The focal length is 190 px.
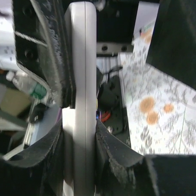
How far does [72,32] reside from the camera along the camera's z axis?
0.10 m

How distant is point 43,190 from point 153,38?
151 millimetres

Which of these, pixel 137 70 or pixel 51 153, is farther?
pixel 137 70

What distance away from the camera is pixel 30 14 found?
0.13 metres

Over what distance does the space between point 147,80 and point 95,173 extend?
15.73 inches

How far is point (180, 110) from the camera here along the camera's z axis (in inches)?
14.85

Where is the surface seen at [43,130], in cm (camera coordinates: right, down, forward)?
(-23.2, 13.6, 76.6)

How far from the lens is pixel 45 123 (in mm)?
782

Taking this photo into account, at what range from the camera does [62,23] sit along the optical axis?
0.323 ft

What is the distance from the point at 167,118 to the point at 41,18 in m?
0.35

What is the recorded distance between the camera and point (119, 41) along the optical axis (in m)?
0.18

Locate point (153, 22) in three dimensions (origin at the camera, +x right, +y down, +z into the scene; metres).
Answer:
(0.173, -0.237, 0.599)

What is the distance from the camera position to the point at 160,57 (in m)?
0.16

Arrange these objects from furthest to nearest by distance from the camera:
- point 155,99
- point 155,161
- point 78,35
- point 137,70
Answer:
1. point 137,70
2. point 155,99
3. point 78,35
4. point 155,161

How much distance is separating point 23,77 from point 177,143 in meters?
0.60

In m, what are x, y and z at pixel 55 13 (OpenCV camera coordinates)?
(-0.023, -0.045, 0.097)

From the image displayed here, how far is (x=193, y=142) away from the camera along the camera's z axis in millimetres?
329

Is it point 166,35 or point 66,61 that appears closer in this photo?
point 66,61

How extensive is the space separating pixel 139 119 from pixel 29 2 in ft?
1.18

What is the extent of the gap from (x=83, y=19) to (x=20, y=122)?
251.8 centimetres

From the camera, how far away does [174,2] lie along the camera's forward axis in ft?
0.47

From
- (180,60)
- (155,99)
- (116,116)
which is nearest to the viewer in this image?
(180,60)

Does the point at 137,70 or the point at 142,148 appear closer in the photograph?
the point at 142,148
